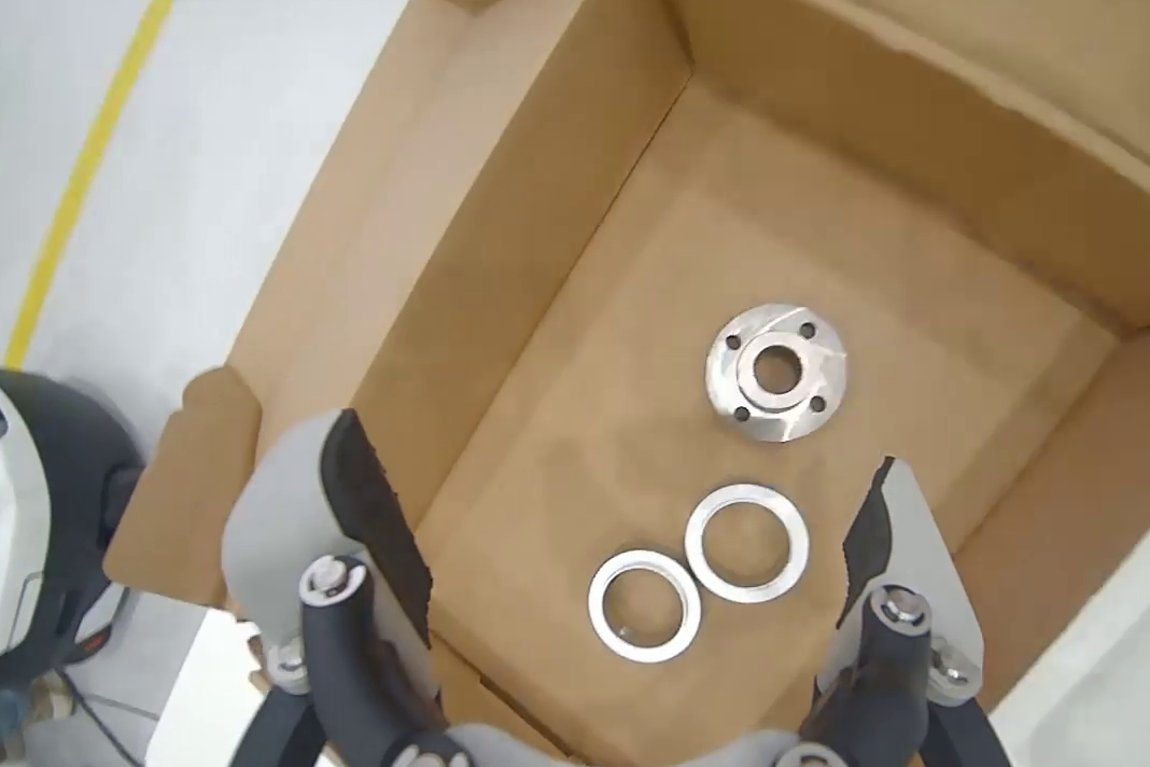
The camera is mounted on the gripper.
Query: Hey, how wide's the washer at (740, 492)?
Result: Roughly 2 inches.
